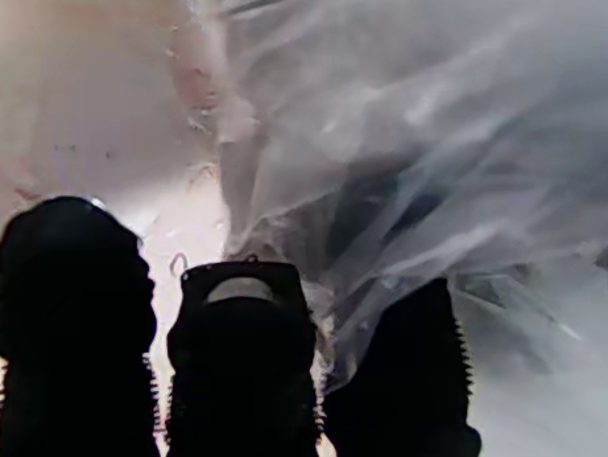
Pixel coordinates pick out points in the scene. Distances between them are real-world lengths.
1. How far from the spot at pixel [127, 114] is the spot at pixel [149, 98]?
1.1 cm.
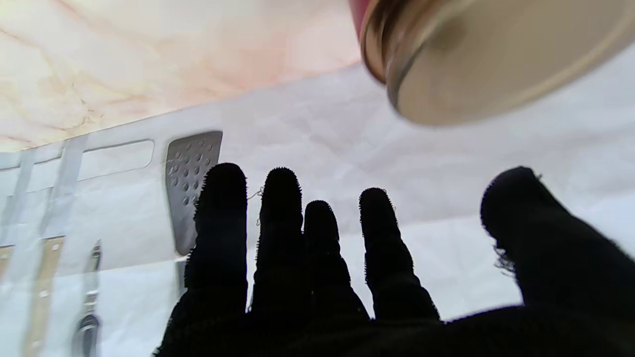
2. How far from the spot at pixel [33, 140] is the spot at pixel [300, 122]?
40.4 cm.
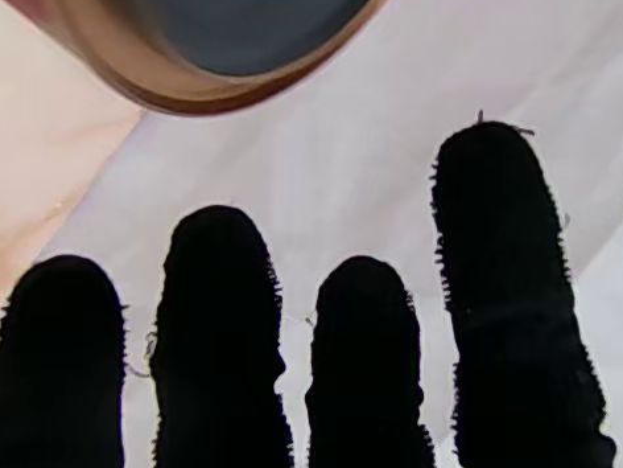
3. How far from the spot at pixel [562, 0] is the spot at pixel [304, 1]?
24.0 cm.
